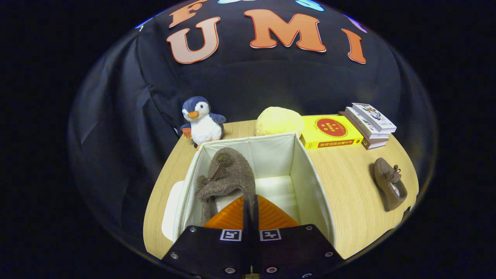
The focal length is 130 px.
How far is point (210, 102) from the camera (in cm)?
63.3
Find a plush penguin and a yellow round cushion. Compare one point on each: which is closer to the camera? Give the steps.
Plush penguin: at (202, 121), depth ≈ 40.8 cm
Yellow round cushion: at (279, 121), depth ≈ 35.6 cm
Depths: 35.6 < 40.8
Closer: yellow round cushion
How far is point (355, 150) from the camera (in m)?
0.364
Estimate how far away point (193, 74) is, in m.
0.509
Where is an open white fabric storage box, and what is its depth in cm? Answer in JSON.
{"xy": [310, 170], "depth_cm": 17.0}
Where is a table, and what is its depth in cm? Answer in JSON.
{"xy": [349, 202], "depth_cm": 22.1}
